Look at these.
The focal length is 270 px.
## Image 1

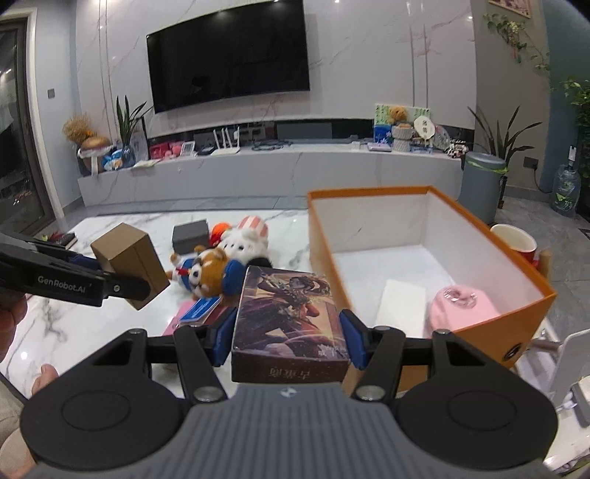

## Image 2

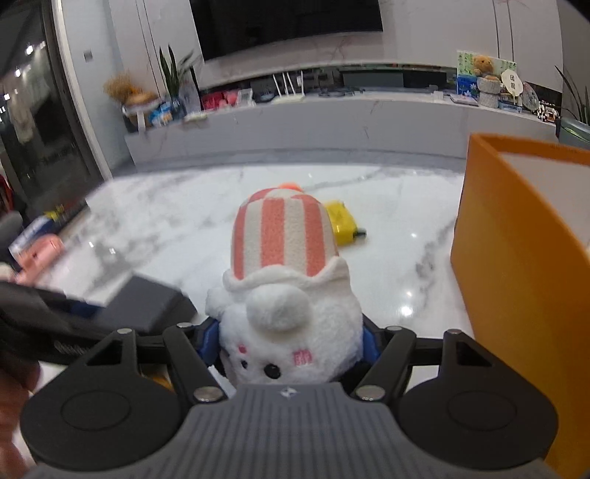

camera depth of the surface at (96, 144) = 2.0 m
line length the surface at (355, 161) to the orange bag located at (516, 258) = 1.4 m
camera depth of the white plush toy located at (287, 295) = 0.1 m
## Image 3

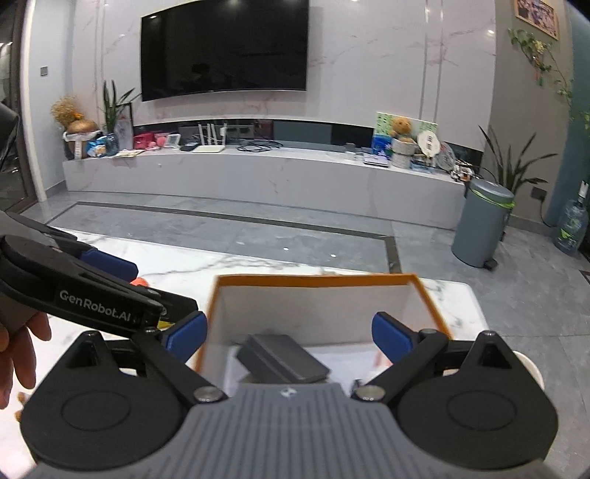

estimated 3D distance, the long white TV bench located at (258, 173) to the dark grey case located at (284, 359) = 1.4 m
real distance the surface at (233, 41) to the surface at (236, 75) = 0.2 m
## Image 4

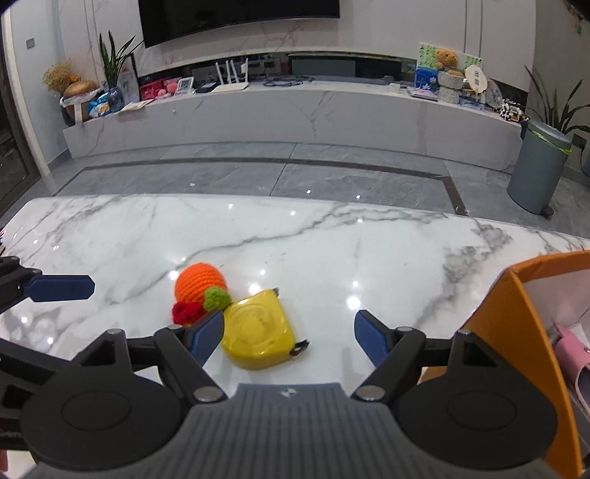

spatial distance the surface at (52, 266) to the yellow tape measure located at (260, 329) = 0.3 m
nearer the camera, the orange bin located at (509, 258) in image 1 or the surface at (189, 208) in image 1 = the orange bin located at (509, 258) in image 1
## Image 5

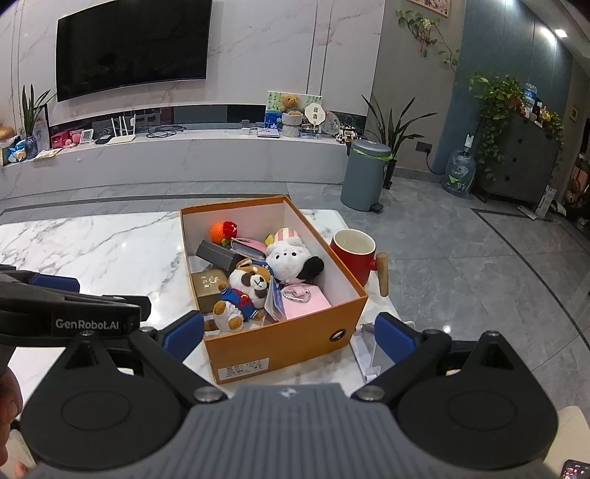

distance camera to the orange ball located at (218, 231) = 0.5 m
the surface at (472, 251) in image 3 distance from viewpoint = 1.2 m
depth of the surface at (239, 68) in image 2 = 1.6 m
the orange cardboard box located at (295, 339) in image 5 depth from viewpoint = 0.3 m
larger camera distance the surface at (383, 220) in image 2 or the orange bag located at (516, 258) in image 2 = the surface at (383, 220) in image 2
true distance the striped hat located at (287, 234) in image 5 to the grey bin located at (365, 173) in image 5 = 1.2 m
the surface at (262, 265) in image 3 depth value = 0.5 m
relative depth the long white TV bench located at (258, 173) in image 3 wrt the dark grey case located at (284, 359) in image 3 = 1.3 m
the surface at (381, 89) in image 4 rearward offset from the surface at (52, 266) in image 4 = 0.9 m
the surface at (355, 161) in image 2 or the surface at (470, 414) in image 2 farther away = the surface at (355, 161) in image 2
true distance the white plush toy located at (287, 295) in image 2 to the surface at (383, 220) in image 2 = 0.2 m
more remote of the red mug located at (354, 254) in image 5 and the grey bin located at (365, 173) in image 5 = the grey bin
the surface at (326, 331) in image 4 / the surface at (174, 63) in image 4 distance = 1.9 m
